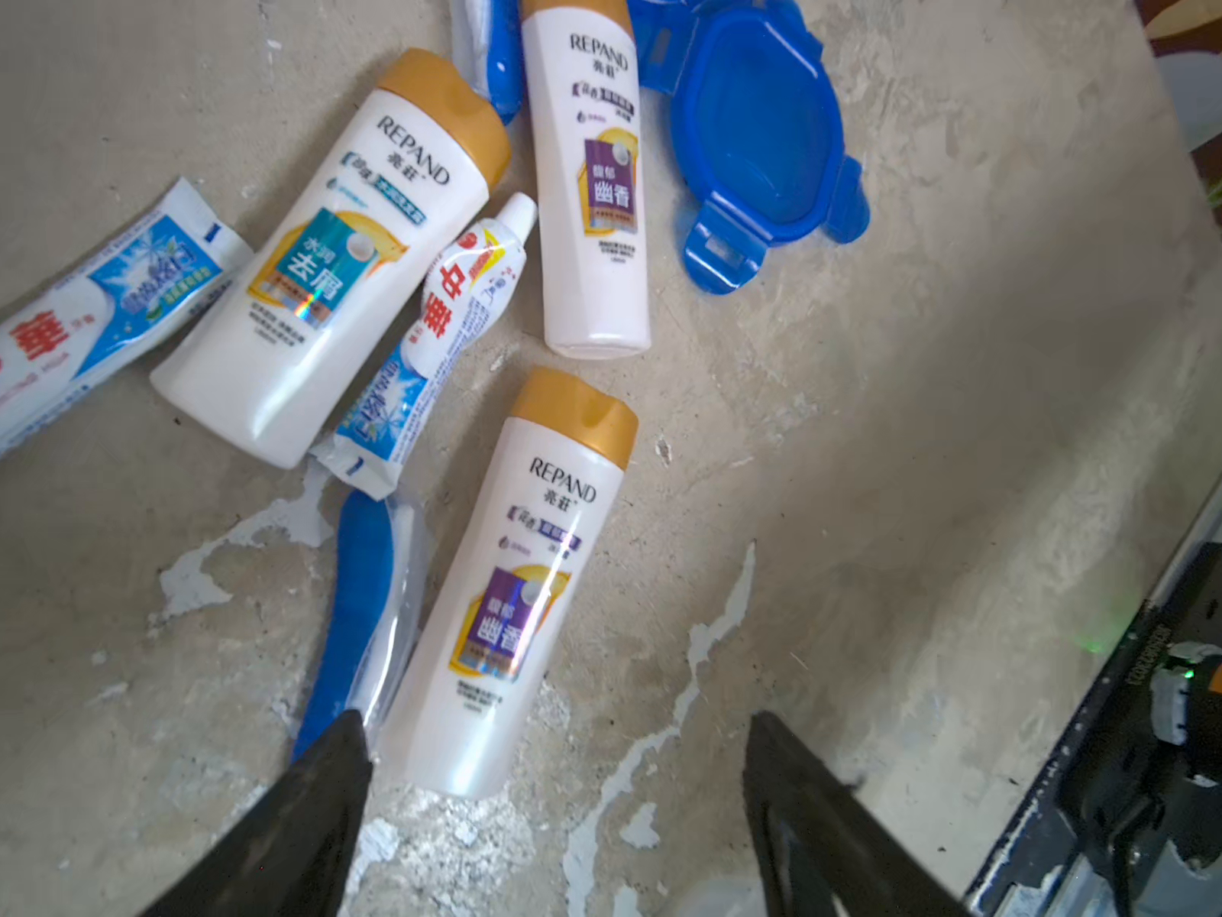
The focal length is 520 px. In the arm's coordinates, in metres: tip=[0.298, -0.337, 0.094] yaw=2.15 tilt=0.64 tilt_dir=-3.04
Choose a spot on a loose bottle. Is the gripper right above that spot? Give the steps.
Loose bottle: at (510, 587)
Going straight down, the gripper lands at: (495, 661)
Error right in the picture ≈ 0.004 m
Error up in the picture ≈ 0.019 m
Picture right, in the arm's axes = (cos(yaw), sin(yaw)) = (cos(2.15), sin(2.15)) = (-0.547, 0.837)
Picture up, in the arm's axes = (-sin(yaw), cos(yaw)) = (-0.837, -0.547)
Move = error right · picture right + error up · picture up = 0.004 · (-0.547, 0.837) + 0.019 · (-0.837, -0.547) = (-0.018, -0.007) m
New position = tip + move = (0.298, -0.337) + (-0.018, -0.007) = (0.280, -0.344) m
Distance to move = √((-0.018)² + (-0.007)²) = 0.019 m
Lined up (within 0.02 m)? 0.019 < 0.02, so yes
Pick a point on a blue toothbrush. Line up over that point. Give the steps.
Blue toothbrush: at (357, 610)
Going straight down, the gripper lands at: (495, 661)
Error right in the picture ≈ -0.037 m
Error up in the picture ≈ 0.013 m
Picture right, in the arm's axes = (cos(yaw), sin(yaw)) = (cos(2.15), sin(2.15)) = (-0.547, 0.837)
Picture up, in the arm's axes = (-sin(yaw), cos(yaw)) = (-0.837, -0.547)
Move = error right · picture right + error up · picture up = -0.037 · (-0.547, 0.837) + 0.013 · (-0.837, -0.547) = (0.009, -0.038) m
New position = tip + move = (0.298, -0.337) + (0.009, -0.038) = (0.307, -0.375) m
Distance to move = √(0.009² + (-0.038)²) = 0.039 m
Already lined up (within 0.02 m)? 0.039 ≥ 0.02, so no
